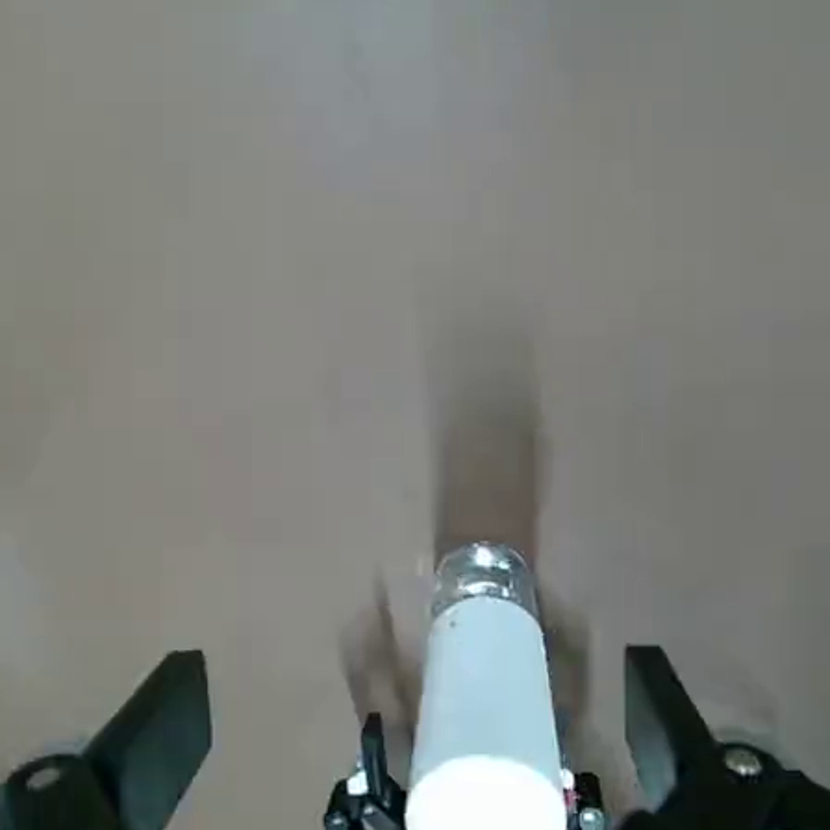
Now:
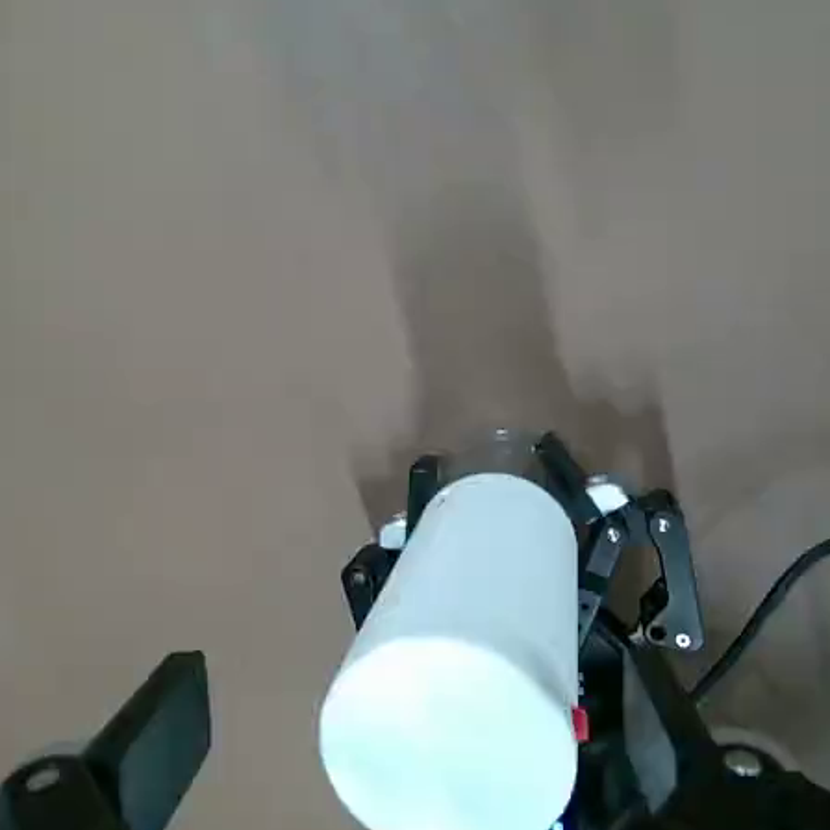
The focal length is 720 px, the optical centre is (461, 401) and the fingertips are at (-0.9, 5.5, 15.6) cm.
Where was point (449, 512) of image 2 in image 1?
[460, 636]
